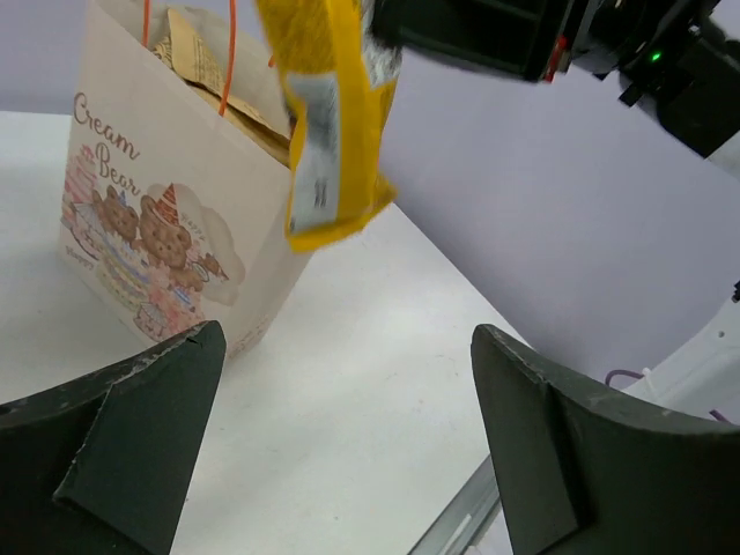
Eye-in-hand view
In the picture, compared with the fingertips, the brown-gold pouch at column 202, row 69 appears higher.
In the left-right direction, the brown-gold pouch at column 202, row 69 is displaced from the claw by 13.1 centimetres left.
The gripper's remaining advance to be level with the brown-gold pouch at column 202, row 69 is 29.7 centimetres.
